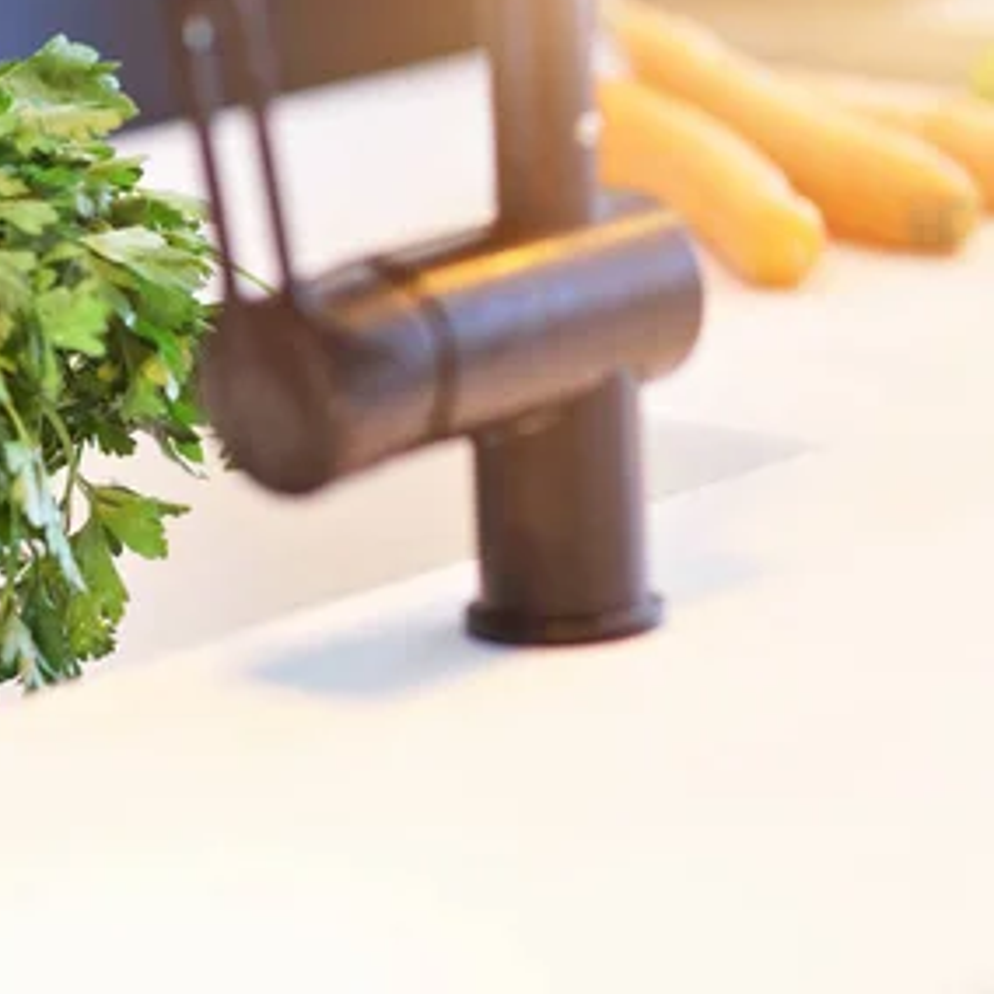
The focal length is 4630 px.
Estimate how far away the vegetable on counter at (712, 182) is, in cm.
173.9
